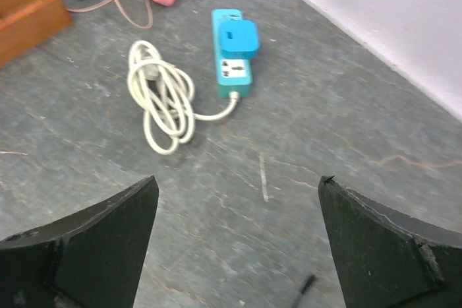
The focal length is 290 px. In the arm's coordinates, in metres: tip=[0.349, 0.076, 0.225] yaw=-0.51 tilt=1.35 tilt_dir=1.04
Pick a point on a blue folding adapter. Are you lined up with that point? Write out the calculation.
Blue folding adapter: at (235, 30)
Spot straight below the gripper: (219, 244)
Offset right in the picture ≈ 0.009 m
Offset up in the picture ≈ 0.303 m
Picture right, in the arm's axes = (cos(yaw), sin(yaw)) = (cos(-0.51), sin(-0.51)) = (0.873, -0.488)
Picture up, in the arm's axes = (-sin(yaw), cos(yaw)) = (0.488, 0.873)
Move = offset right · picture right + offset up · picture up = 0.009 · (0.873, -0.488) + 0.303 · (0.488, 0.873) = (0.156, 0.260) m
Goal = tip + move = (0.349, 0.076) + (0.156, 0.260) = (0.505, 0.336) m
Length of the move = √(0.156² + 0.260²) = 0.303 m
Lined up (within 0.02 m)? 0.303 ≥ 0.02, so no
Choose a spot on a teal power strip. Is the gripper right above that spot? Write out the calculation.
Teal power strip: at (231, 68)
Spot straight below the gripper: (219, 244)
Offset right in the picture ≈ 0.006 m
Offset up in the picture ≈ 0.243 m
Picture right, in the arm's axes = (cos(yaw), sin(yaw)) = (cos(-0.51), sin(-0.51)) = (0.873, -0.488)
Picture up, in the arm's axes = (-sin(yaw), cos(yaw)) = (0.488, 0.873)
Move = offset right · picture right + offset up · picture up = 0.006 · (0.873, -0.488) + 0.243 · (0.488, 0.873) = (0.124, 0.209) m
Goal = tip + move = (0.349, 0.076) + (0.124, 0.209) = (0.473, 0.285) m
Length of the move = √(0.124² + 0.209²) = 0.243 m
Lined up (within 0.02 m)? 0.243 ≥ 0.02, so no
